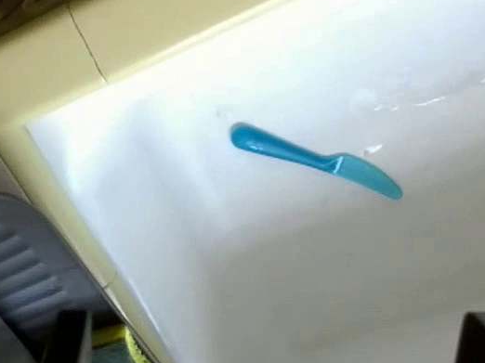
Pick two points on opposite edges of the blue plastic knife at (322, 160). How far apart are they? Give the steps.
Real size ≈ 17.1 cm
Edge pixels: (229, 130), (400, 186)
Size in the image = √((400 - 229)² + (186 - 130)²) = 180 px
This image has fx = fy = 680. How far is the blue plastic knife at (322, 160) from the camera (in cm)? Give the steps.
Distance from the camera = focal length · real size / size in the image = 680 · 17.1 / 180 = 64.6 cm
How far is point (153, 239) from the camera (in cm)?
59.2
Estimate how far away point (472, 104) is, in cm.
59.3
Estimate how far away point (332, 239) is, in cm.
68.2
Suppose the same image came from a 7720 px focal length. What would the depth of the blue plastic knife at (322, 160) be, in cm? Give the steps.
Distance from the camera = focal length · real size / size in the image = 7720 · 17.1 / 180 = 733.4 cm
